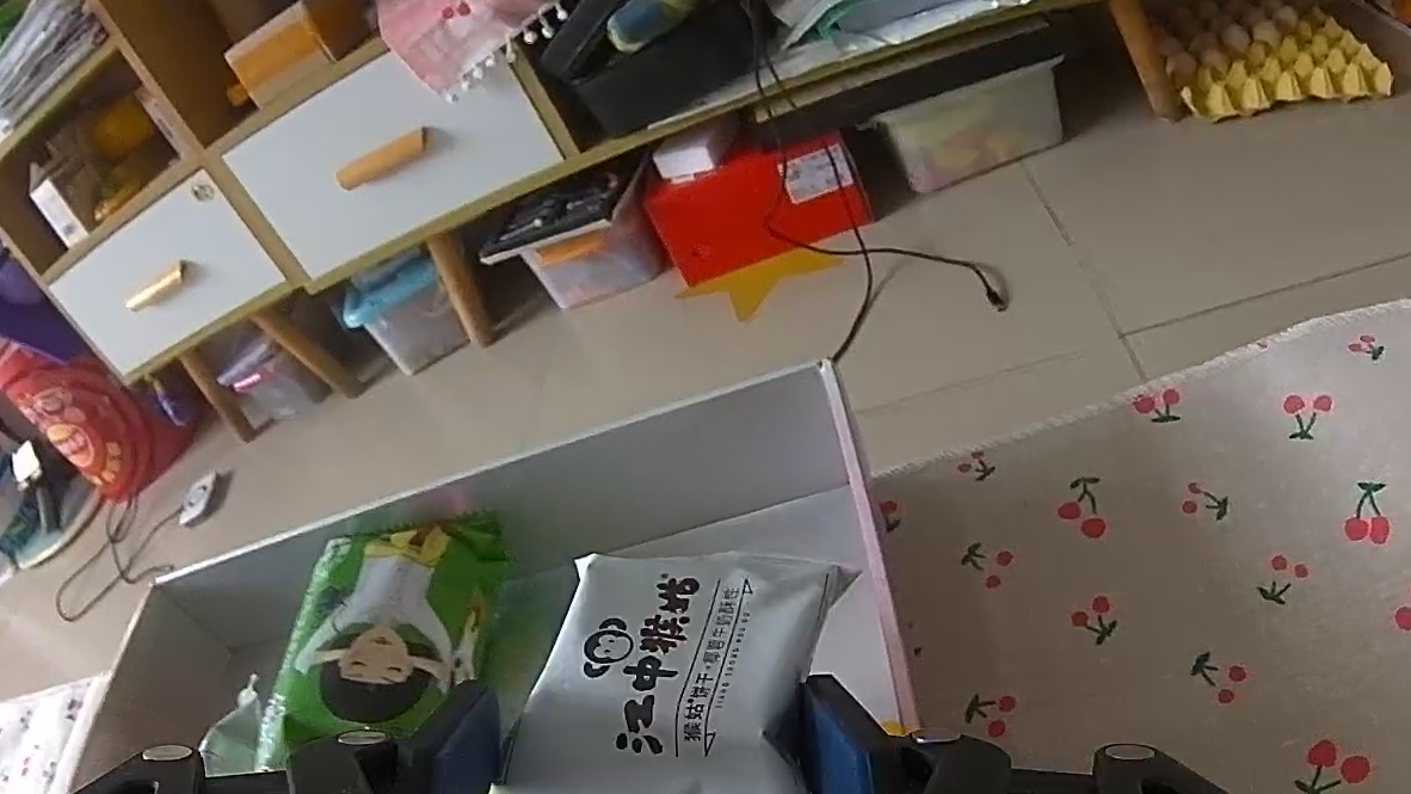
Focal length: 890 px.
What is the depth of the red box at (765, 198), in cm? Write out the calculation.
Physical span: about 22.4 cm
Opposite edges: (659, 236), (854, 168)
Apparent span = sqrt((854 - 659)^2 + (236 - 168)^2) = 207 px
Distance from the camera = focal length * physical span / apparent span = 890 * 22.4 / 207 = 96.3 cm
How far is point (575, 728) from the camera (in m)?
0.133
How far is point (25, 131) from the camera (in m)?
0.867
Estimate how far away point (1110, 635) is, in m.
0.181
